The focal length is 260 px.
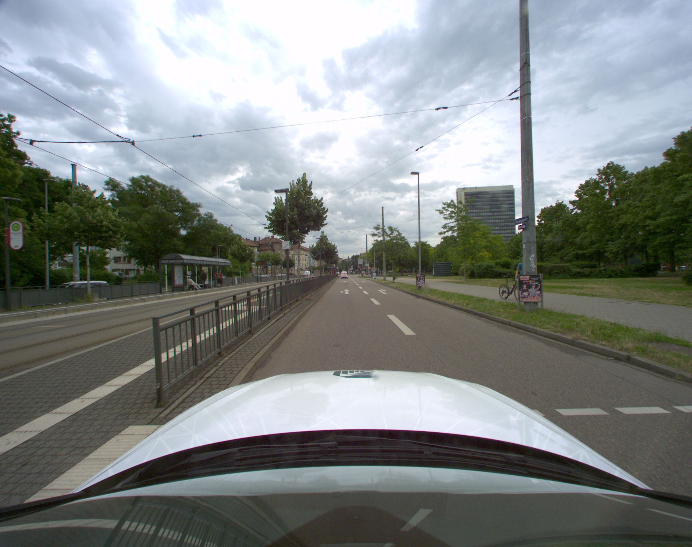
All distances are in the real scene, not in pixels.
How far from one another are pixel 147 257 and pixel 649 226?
64770 millimetres

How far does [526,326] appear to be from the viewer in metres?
6.60

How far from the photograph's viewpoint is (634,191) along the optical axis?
27.0 m

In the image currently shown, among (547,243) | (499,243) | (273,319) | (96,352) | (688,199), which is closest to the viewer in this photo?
(96,352)

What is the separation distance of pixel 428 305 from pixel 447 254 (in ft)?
201

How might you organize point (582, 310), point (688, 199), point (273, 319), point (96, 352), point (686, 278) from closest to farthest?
point (96, 352) < point (273, 319) < point (582, 310) < point (686, 278) < point (688, 199)

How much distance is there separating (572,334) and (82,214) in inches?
801

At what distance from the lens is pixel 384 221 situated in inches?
1559

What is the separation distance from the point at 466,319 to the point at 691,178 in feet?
57.4

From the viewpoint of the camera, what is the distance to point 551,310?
772cm

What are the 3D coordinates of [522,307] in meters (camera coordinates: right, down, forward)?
(5.89, 1.19, 8.91)

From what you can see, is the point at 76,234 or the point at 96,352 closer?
the point at 96,352

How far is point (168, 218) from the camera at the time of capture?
30121 mm

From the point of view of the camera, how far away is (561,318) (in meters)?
6.92

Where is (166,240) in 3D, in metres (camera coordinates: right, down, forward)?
(-23.73, -4.02, 33.35)

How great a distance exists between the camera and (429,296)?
14.6 m

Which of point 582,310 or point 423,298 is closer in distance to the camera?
point 582,310

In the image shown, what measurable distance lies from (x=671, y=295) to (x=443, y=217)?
1847 cm

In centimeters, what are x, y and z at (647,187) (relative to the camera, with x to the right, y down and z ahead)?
(2694, -754, 2351)

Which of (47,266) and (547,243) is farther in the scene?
(547,243)

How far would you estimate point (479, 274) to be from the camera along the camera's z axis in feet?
112

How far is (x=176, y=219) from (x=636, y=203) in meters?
50.0

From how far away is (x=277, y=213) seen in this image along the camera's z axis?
12967 mm
